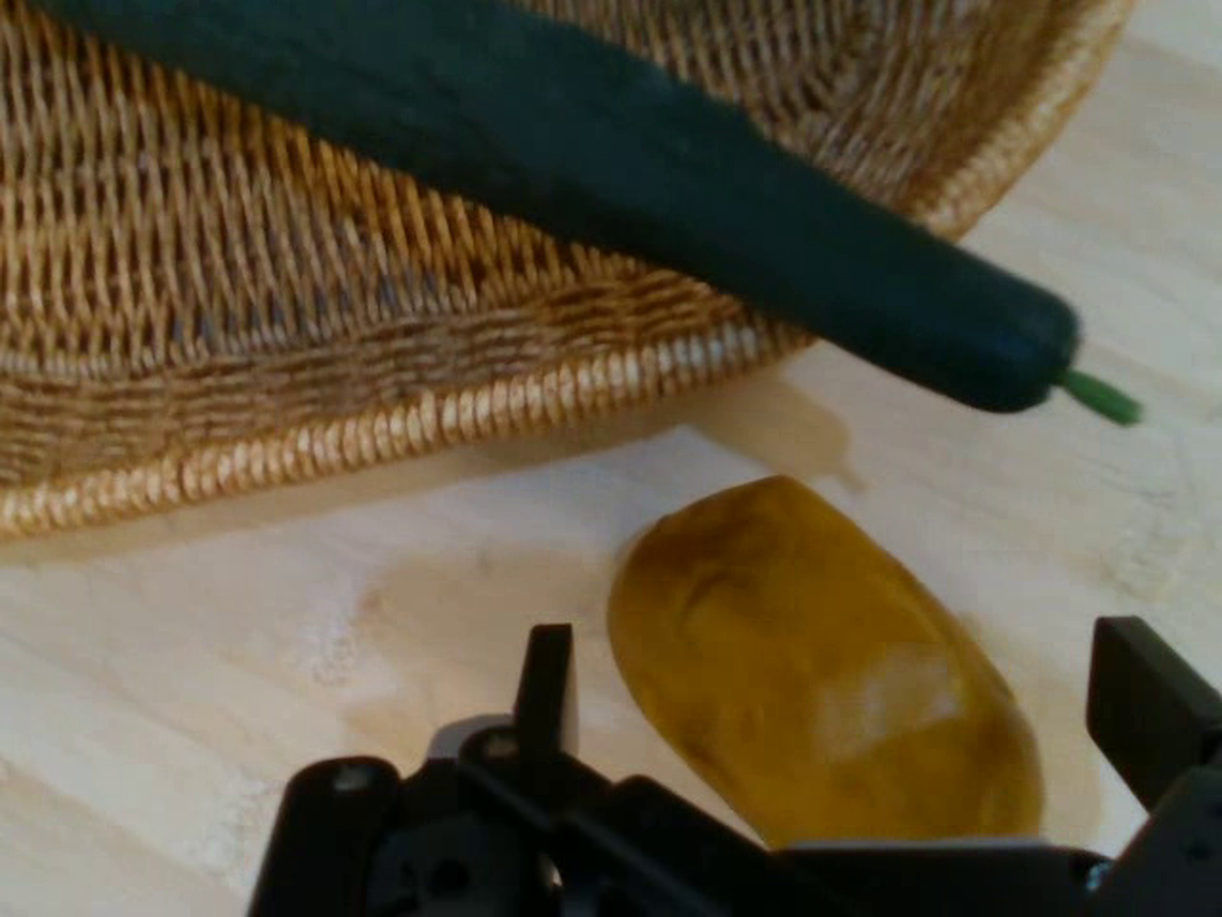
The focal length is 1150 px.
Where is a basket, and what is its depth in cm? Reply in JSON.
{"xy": [243, 310], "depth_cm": 27.1}
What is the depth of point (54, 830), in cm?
26.3
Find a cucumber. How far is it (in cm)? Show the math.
Location: (524, 115)
Edge pixels: (537, 222), (609, 45)
Size in pixels = √((609 - 537)² + (222 - 45)²) = 191 px
Real size ≈ 3.0 cm
Depth = focal length × real size / size in pixels = 1150 × 3.0 / 191 = 18.1 cm
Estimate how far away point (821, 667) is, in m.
0.20
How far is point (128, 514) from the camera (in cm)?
19.6
